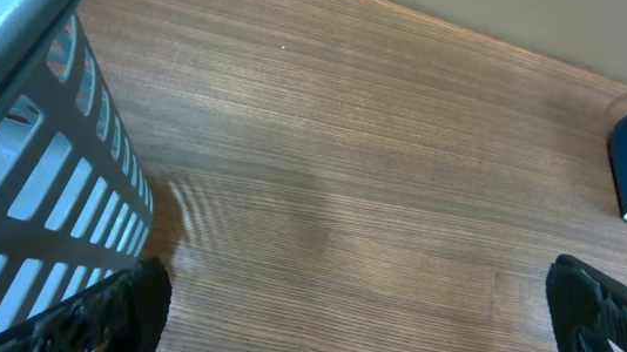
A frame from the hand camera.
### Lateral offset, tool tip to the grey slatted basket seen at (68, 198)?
Roughly 11.0 centimetres left.

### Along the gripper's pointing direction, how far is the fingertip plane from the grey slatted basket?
Around 4.8 centimetres to go.

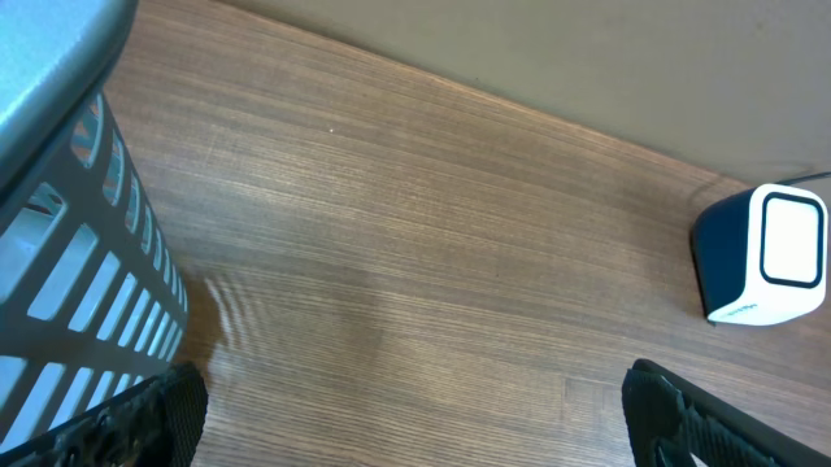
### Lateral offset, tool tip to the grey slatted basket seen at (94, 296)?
Roughly 10.8 centimetres left.

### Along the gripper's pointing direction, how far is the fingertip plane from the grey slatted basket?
Around 4.6 centimetres to go.

